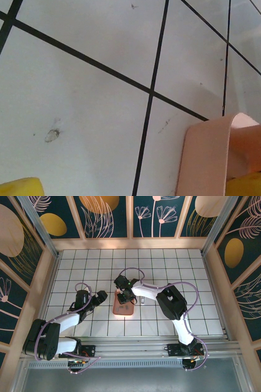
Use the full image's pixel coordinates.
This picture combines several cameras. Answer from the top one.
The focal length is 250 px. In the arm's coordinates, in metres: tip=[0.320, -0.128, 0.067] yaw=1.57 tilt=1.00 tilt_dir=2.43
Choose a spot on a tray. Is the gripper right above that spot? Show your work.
Tray: at (203, 187)
Going straight down, the gripper lands at: (78, 180)
Gap right in the picture ≈ 0.074 m
Gap up in the picture ≈ -0.007 m
Picture right, in the arm's axes = (cos(yaw), sin(yaw)) = (cos(1.57), sin(1.57)) = (0.001, 1.000)
Picture up, in the arm's axes = (-sin(yaw), cos(yaw)) = (-1.000, 0.001)
Move = gap right × picture right + gap up × picture up = 0.074 × (0.001, 1.000) + (-0.007) × (-1.000, 0.001) = (0.007, 0.074) m
Goal = tip + move = (0.320, -0.128) + (0.007, 0.074) = (0.327, -0.054) m
Length of the move = √(0.007² + 0.074²) = 0.074 m
Lined up (within 0.02 m)? 0.074 ≥ 0.02, so no
